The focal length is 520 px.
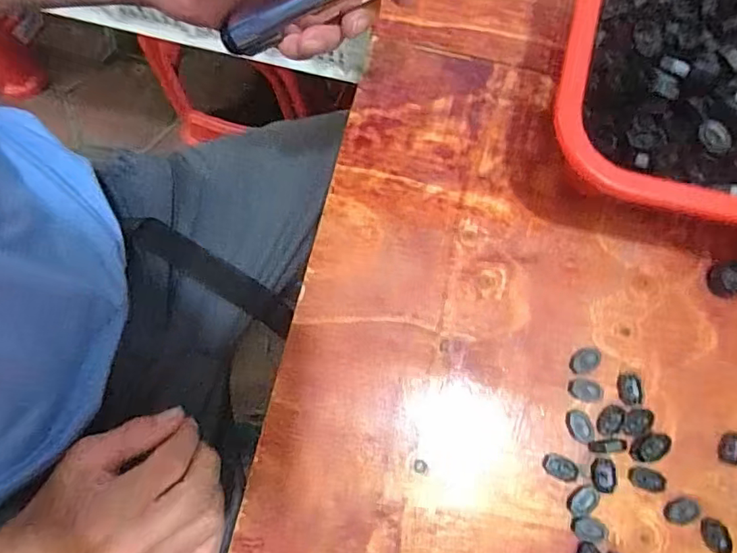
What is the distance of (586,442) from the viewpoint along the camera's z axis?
1.110 ft

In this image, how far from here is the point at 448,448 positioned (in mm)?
345

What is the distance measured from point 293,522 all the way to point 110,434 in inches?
4.94

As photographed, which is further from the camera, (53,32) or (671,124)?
(53,32)

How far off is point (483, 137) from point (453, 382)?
0.18 metres

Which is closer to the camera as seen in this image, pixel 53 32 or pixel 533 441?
pixel 533 441

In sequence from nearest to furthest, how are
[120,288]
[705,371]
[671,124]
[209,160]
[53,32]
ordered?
[671,124]
[705,371]
[120,288]
[209,160]
[53,32]

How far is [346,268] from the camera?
1.226 ft

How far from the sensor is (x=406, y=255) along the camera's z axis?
0.38 metres

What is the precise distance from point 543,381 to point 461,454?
2.94 inches

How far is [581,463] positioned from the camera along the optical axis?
336 mm

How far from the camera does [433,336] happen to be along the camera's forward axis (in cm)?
36.2

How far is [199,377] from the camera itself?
19.02 inches

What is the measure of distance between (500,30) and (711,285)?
25.2 centimetres

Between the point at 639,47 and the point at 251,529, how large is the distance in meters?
0.39

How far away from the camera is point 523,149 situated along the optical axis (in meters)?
0.39

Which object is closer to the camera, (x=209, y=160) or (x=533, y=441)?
(x=533, y=441)

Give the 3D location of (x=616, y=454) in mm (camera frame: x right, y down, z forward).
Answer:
(163, 116, 332)

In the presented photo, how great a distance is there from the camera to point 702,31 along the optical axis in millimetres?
310

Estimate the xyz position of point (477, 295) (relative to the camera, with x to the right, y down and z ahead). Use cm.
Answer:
(7.8, 1.4, 36.7)

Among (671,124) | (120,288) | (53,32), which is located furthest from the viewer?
(53,32)

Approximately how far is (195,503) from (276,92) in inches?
25.68

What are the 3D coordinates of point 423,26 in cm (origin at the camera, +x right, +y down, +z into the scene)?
(4.5, -20.0, 41.7)
